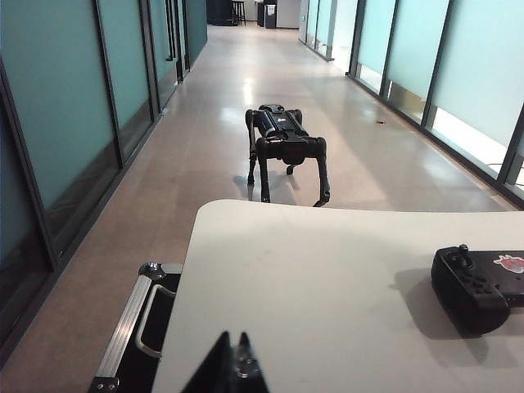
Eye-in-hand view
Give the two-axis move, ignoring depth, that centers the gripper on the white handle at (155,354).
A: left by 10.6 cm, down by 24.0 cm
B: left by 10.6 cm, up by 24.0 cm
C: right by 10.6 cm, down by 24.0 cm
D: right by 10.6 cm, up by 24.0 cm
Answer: A: left by 10.6 cm, down by 24.0 cm
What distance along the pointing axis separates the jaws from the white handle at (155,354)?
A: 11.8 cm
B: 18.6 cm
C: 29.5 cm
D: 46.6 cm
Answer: B: 18.6 cm
